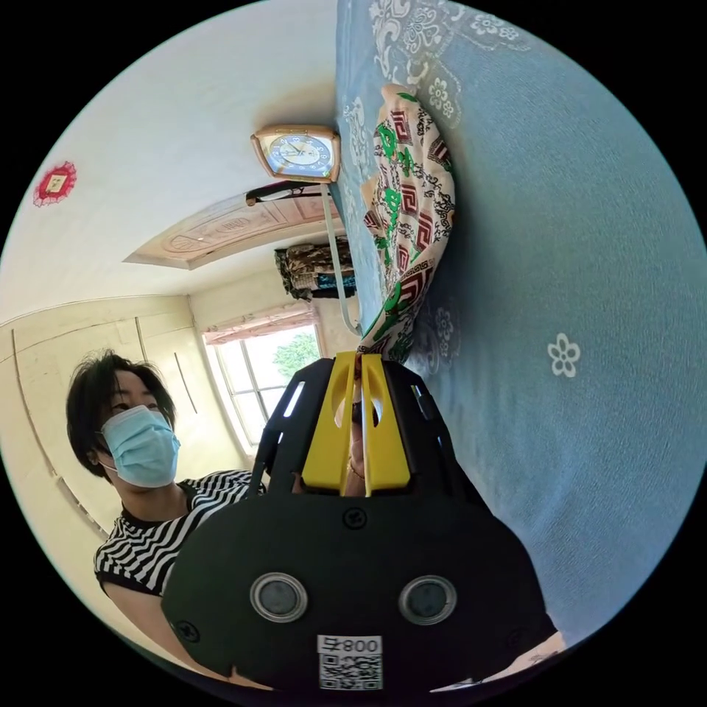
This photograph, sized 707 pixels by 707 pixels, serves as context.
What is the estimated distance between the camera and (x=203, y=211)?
3.442 ft

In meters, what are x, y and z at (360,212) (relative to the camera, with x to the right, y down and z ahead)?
(0.010, -0.516, 0.622)

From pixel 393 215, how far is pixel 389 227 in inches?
1.35

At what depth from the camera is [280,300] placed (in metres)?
3.316

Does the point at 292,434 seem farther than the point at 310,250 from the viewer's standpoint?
No

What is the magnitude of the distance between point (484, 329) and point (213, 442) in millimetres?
4895

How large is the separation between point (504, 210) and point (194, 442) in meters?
4.537

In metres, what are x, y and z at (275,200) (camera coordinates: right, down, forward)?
(-0.657, -1.271, 1.298)

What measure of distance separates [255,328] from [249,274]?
0.969 metres

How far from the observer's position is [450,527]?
4.1 centimetres

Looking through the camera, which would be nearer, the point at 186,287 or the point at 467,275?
the point at 467,275

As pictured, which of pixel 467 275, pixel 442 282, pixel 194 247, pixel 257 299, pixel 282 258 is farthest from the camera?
pixel 257 299

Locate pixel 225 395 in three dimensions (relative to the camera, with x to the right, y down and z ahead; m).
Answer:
(-2.901, 0.782, 3.976)

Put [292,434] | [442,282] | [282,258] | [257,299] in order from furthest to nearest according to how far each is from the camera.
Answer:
[257,299] → [282,258] → [442,282] → [292,434]

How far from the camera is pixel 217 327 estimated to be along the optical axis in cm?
335.7

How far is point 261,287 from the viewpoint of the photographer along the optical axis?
3210 mm

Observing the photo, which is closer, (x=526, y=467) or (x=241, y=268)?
(x=526, y=467)

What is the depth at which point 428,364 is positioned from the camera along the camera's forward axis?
12.78 inches

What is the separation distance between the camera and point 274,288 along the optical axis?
10.614 ft

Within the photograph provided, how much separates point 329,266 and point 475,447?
2504 millimetres

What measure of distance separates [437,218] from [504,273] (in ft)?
0.307

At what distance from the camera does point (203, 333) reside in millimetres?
3390

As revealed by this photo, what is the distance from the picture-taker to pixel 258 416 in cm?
430.0
